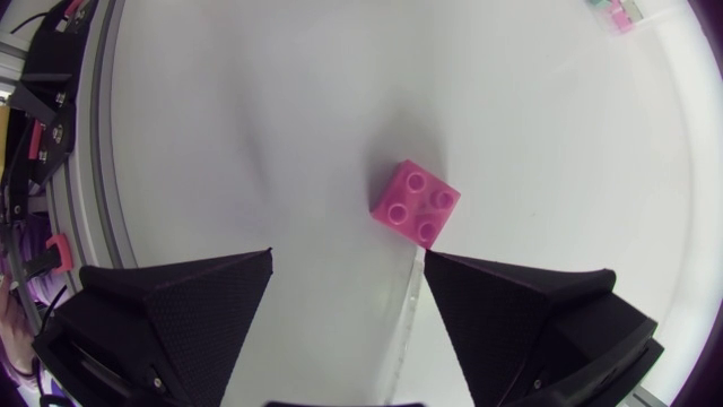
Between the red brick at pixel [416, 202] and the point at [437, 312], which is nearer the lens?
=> the red brick at pixel [416, 202]
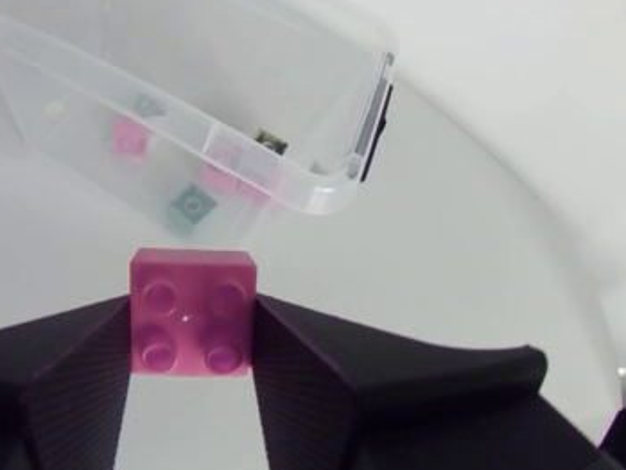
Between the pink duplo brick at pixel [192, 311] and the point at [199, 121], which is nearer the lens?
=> the pink duplo brick at pixel [192, 311]
